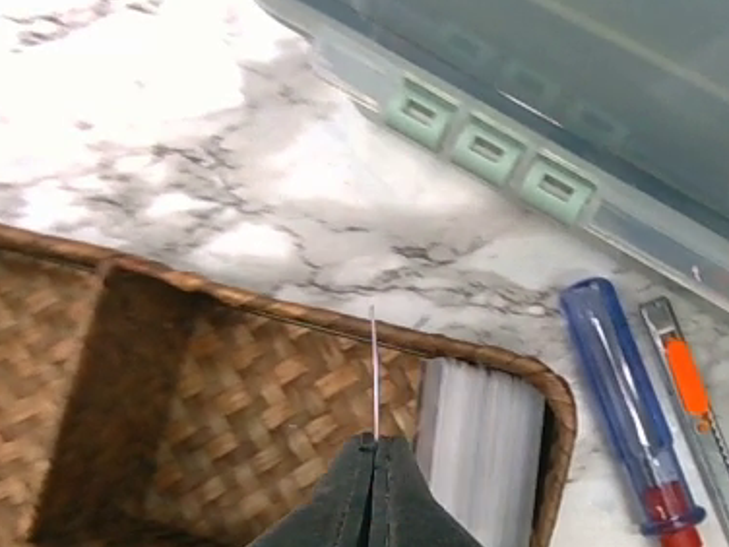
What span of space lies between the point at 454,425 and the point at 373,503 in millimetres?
136

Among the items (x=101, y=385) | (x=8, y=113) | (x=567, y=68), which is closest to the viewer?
(x=567, y=68)

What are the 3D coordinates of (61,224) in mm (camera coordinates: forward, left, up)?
(334, 128, 20)

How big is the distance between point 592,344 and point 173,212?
17.9cm

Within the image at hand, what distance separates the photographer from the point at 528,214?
0.995 ft

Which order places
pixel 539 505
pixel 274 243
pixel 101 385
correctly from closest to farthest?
pixel 539 505 → pixel 101 385 → pixel 274 243

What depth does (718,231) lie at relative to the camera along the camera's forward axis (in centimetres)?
17.8

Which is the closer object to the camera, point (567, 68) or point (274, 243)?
point (567, 68)

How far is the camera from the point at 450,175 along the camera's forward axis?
1.022 ft

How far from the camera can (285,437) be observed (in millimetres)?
299

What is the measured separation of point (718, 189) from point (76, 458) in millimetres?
207

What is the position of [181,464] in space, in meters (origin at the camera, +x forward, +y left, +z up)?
(0.304, 0.073, -0.077)

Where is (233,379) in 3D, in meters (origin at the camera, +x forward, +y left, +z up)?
(0.307, 0.052, -0.043)

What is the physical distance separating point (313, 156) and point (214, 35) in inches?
2.77

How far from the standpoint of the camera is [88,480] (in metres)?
0.259

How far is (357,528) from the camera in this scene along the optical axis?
0.309ft

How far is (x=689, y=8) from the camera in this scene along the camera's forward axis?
0.433 ft

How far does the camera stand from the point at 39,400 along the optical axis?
318mm

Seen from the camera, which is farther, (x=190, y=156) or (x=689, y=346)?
(x=190, y=156)

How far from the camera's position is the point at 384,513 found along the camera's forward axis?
99 mm

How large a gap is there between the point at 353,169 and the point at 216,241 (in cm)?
6.4

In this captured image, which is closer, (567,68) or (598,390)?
(567,68)

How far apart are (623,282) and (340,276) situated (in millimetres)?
112
